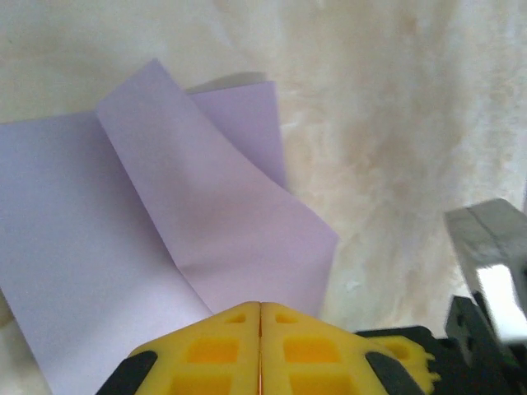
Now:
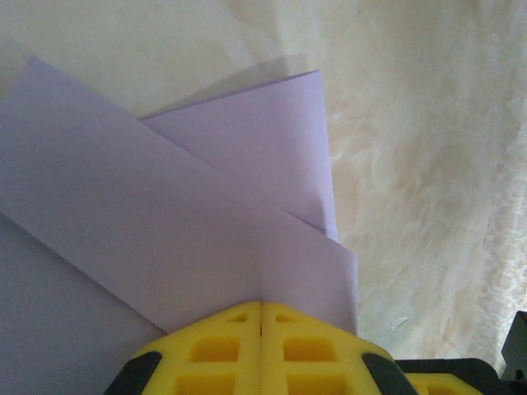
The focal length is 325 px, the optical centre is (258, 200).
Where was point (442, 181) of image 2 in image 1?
[389, 166]
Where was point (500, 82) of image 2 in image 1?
[440, 92]
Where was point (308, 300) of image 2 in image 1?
[267, 236]
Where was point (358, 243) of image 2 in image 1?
[312, 202]
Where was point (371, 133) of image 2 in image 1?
[323, 112]
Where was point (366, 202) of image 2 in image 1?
[319, 167]
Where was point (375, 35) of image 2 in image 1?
[326, 36]
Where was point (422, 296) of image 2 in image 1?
[373, 267]
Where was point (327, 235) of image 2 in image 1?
[284, 185]
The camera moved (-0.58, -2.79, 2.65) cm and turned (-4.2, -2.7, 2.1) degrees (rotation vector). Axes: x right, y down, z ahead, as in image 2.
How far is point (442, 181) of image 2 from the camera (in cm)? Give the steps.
Match in image 1: (389, 166)
Lens distortion: small
Corrected for the turn = (389, 166) rotated by (4.2, 2.7, -2.1) degrees = (407, 135)
Shift in y = 135 - 181 = -46 px
Pixels from centre = 135 - 200 = -65 px
Depth = (focal length × move down - pixels from centre × move ahead) / shift = (325 × (-2.79) - (-65) × 2.65) / (-46) = (-906.75 - (-172.25)) / (-46) = -734.5 / (-46) = 16.0 cm
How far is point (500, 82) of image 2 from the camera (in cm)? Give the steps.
Match in image 1: (440, 92)
Lens distortion: small
Corrected for the turn = (440, 92) rotated by (4.2, 2.7, -2.1) degrees = (462, 54)
Shift in x = 462 - 500 = -38 px
Pixels from centre = 462 - 258 = 204 px
Depth = (focal length × move right - pixels from centre × move ahead) / shift = (325 × (-0.58) - 204 × 2.65) / (-38) = (-188.5 - 540.6) / (-38) = -729.1 / (-38) = 19.2 cm
